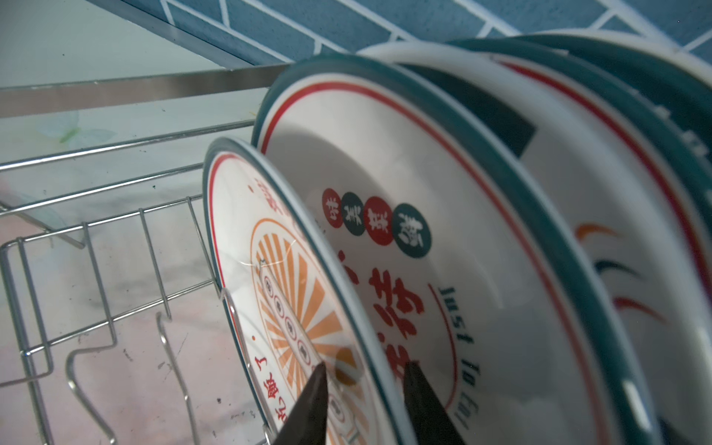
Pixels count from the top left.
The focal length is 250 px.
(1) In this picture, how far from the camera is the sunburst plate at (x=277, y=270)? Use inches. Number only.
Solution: 4.5
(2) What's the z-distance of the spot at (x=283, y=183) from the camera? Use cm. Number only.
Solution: 7.5
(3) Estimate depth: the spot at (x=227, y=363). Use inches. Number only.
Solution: 7.7
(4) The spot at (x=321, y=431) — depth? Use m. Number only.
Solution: 0.075
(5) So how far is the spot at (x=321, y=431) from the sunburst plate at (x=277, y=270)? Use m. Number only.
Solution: 0.061
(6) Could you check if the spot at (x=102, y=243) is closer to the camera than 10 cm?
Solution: no
